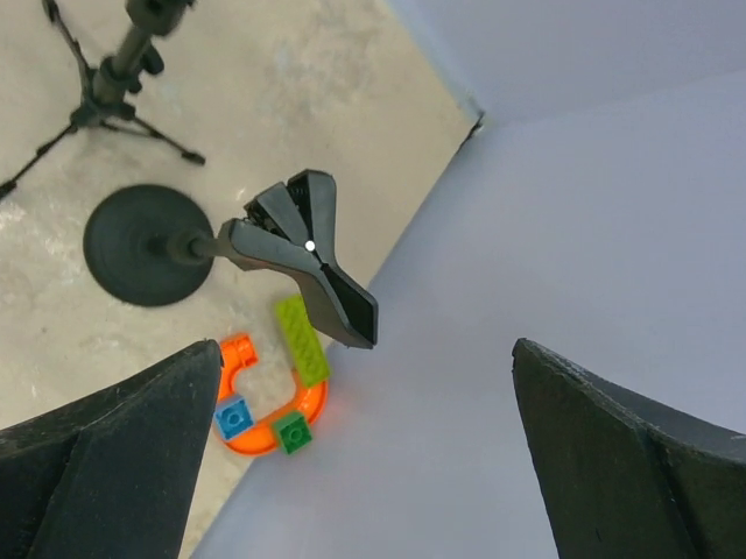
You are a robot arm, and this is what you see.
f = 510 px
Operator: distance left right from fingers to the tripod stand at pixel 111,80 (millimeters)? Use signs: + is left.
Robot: 144
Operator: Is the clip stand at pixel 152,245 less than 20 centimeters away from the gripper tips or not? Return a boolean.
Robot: False
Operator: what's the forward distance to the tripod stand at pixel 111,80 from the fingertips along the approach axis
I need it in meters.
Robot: 0.198
